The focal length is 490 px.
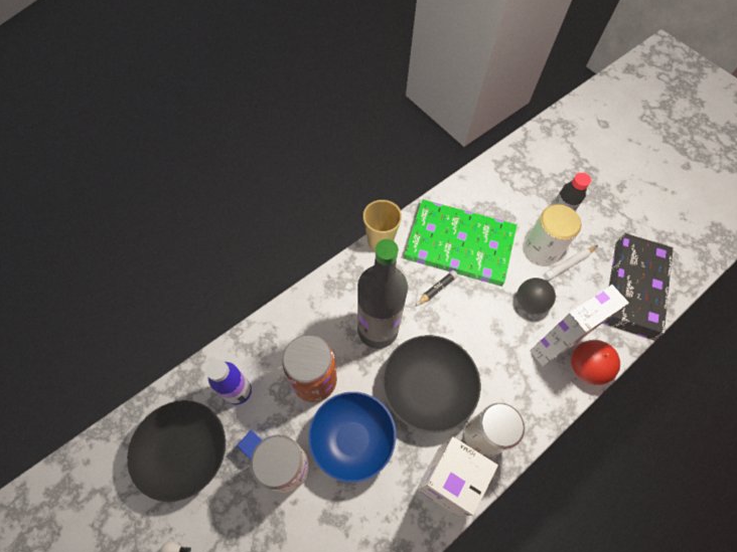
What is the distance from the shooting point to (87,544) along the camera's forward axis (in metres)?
0.735

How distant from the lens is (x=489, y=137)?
1938 millimetres

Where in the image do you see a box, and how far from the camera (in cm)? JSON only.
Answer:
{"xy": [457, 478], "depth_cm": 66.0}

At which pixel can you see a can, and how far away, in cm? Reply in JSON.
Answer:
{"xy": [552, 234], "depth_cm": 86.6}

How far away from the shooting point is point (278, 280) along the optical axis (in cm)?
164.7

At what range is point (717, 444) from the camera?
1440 millimetres

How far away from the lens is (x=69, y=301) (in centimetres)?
159.8

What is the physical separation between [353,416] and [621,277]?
55.5cm

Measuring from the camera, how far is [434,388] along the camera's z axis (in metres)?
0.845

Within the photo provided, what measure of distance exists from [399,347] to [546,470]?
0.846 meters

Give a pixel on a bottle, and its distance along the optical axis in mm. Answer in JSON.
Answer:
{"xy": [229, 381], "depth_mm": 733}

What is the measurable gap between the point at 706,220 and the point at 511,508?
2.910ft

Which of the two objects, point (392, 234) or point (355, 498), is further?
point (392, 234)

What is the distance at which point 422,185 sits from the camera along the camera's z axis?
72.03 inches

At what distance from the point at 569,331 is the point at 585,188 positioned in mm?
306

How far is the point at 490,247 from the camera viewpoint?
0.951 meters

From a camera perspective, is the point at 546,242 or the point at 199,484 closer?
the point at 199,484

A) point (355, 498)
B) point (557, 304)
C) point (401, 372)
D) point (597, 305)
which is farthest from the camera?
point (557, 304)

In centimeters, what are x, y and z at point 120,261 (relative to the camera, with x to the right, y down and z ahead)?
(-84.5, -4.8, 166.5)

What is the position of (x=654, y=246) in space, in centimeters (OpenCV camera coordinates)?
(55.0, -5.6, 93.8)
